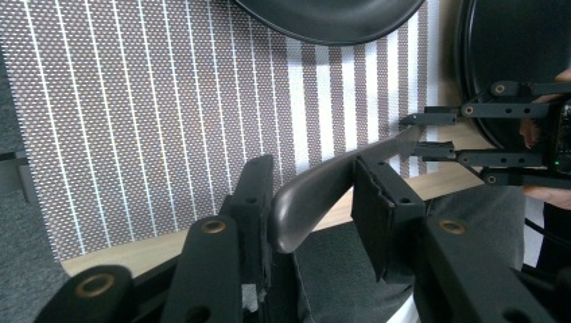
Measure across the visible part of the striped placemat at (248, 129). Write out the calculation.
Physical size ≈ 25.6 cm
Opposite edges: (22, 129), (397, 129)
Apparent size = 397 - 22 = 375 px
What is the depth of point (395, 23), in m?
0.20
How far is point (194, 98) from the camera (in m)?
0.18
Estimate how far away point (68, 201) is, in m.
0.16
